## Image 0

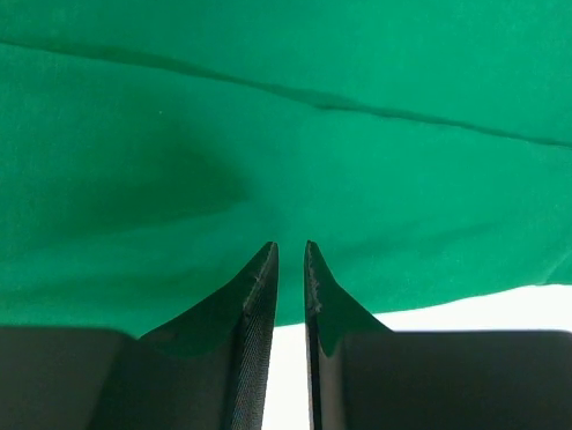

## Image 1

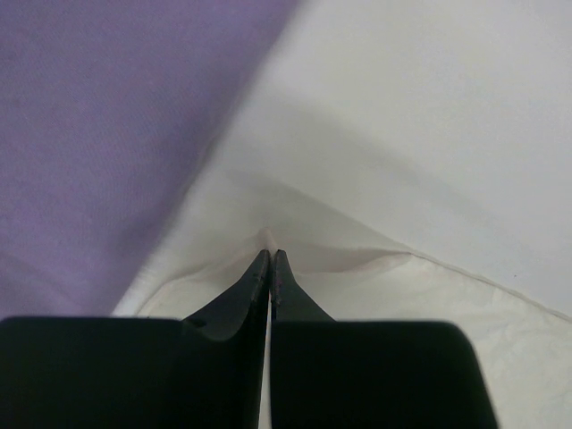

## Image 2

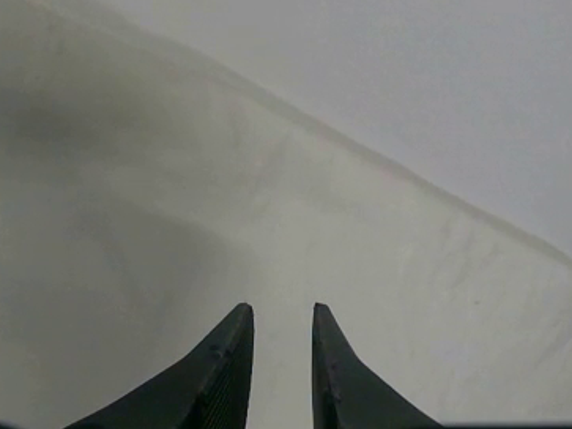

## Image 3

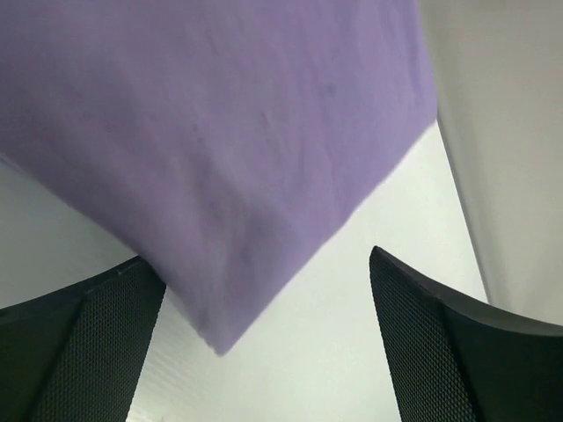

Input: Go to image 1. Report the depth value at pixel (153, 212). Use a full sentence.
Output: The z-distance from the camera to pixel (153, 212) is 16.0cm.
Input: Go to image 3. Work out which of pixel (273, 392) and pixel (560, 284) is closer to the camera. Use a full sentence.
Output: Between pixel (273, 392) and pixel (560, 284), the one closer to the camera is pixel (273, 392).
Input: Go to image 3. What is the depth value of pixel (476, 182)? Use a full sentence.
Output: The distance between the camera and pixel (476, 182) comes out to 44.2cm.
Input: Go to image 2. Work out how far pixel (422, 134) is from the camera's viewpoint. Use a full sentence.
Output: Pixel (422, 134) has a depth from the camera of 24.7cm.
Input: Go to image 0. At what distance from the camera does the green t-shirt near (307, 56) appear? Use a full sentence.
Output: The camera depth at the green t-shirt near (307, 56) is 15.4cm.
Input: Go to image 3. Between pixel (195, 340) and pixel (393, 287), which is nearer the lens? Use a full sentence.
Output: Comparing how far pixel (393, 287) and pixel (195, 340) are from the camera, the nearer is pixel (393, 287).
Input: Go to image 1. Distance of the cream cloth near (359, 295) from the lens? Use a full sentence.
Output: Looking through the camera, the cream cloth near (359, 295) is about 21.4cm away.
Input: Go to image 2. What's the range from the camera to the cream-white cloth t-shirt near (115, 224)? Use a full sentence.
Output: In camera coordinates, the cream-white cloth t-shirt near (115, 224) has a depth of 18.8cm.
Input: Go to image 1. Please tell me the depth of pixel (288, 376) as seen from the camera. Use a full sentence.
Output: In camera coordinates, pixel (288, 376) has a depth of 3.1cm.
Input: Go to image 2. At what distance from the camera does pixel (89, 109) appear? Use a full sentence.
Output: From the lens, pixel (89, 109) is about 17.6cm away.
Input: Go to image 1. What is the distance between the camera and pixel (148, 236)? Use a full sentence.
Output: The camera sees pixel (148, 236) at a depth of 16.6cm.
